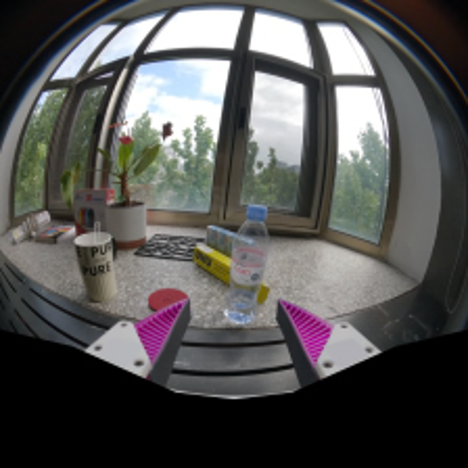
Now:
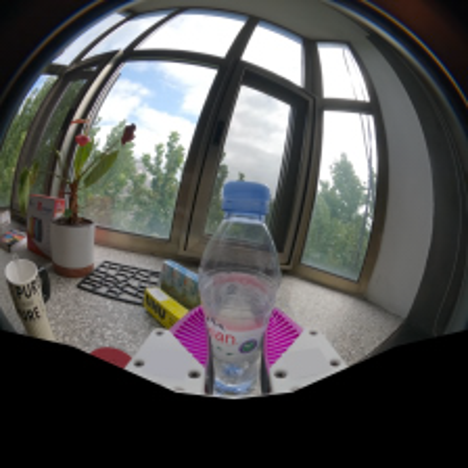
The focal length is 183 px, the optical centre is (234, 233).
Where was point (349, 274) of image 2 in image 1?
[371, 238]
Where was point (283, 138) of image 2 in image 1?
[301, 114]
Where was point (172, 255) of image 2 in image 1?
[214, 223]
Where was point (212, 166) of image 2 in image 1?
[240, 147]
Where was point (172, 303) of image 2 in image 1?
[217, 254]
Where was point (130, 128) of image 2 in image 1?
[167, 126]
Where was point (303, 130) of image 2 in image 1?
[318, 107]
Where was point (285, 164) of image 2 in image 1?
[305, 137]
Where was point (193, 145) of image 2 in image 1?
[221, 131]
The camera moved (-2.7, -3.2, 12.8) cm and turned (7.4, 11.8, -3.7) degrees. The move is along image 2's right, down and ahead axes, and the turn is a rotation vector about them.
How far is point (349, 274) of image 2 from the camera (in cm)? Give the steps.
In image 1: (371, 238)
Lens distortion: too large to triangulate
Estimated depth ~ 81.4 cm
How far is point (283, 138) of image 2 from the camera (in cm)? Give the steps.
In image 1: (301, 114)
Lens distortion: too large to triangulate
Estimated depth ~ 89.8 cm
